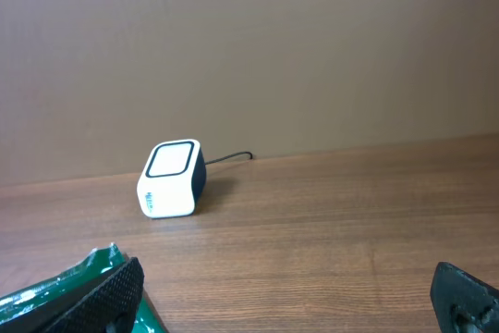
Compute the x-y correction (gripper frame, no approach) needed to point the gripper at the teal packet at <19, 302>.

left 30.2 centimeters; down 20.8 centimeters

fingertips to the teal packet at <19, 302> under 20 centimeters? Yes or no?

no

